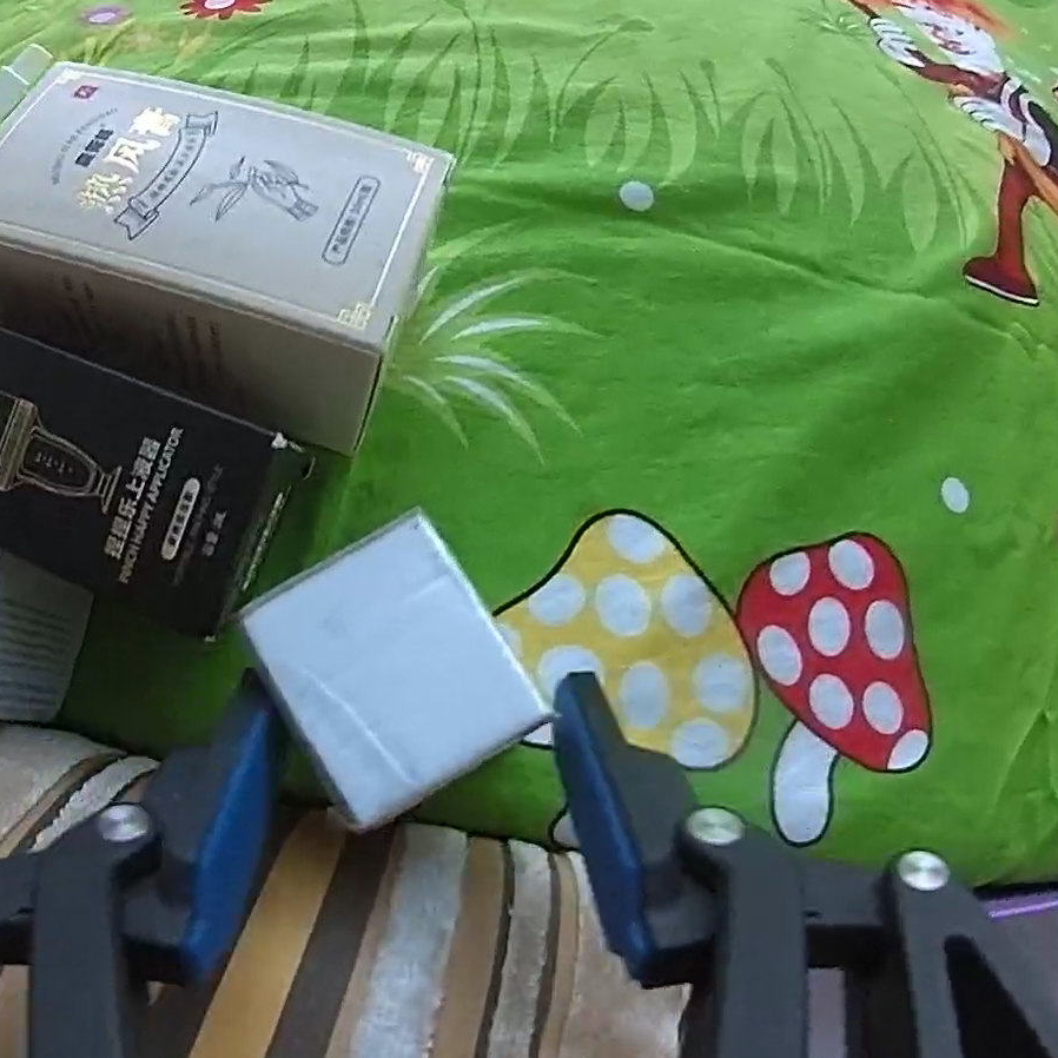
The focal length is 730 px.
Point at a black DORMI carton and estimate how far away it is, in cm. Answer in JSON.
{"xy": [94, 467], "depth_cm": 11.7}
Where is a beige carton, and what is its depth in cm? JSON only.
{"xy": [206, 237], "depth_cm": 11.9}
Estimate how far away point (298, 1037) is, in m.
0.09
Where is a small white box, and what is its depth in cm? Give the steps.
Location: (401, 667)
Edges: (323, 562), (455, 779)
Size in pixels = √((455 - 323)² + (779 - 562)²) = 254 px
Real size ≈ 3.9 cm
Depth = focal length · real size / size in pixels = 730 · 3.9 / 254 = 11.2 cm
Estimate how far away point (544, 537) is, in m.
0.16
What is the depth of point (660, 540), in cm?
15.6
